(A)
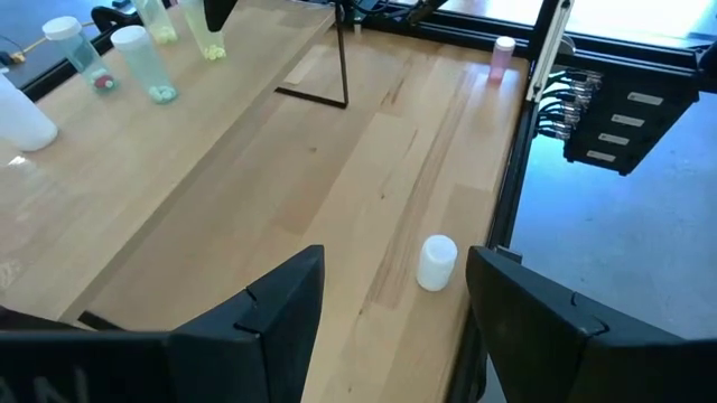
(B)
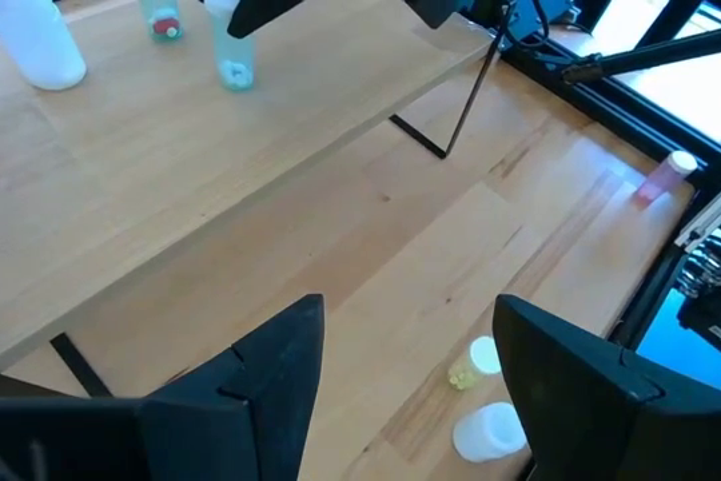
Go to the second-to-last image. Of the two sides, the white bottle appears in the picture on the left.
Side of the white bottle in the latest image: left.
